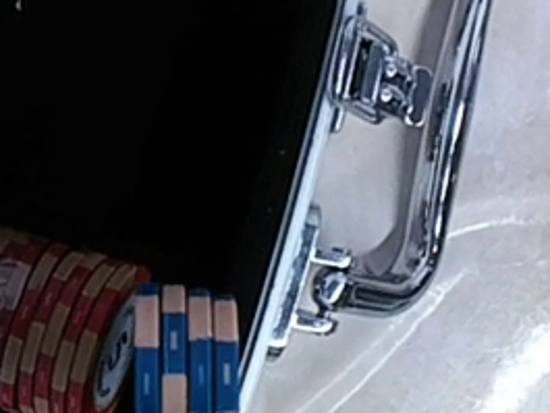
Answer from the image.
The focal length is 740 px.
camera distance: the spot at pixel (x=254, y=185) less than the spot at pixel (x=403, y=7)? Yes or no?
Yes.

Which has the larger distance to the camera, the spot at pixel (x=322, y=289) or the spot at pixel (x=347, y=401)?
The spot at pixel (x=347, y=401).

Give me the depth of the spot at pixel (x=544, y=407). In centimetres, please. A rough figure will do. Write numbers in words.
Twenty centimetres.

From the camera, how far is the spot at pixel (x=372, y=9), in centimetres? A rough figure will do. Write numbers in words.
Nineteen centimetres.

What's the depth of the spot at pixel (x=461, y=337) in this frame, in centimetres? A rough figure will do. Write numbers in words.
Nineteen centimetres.

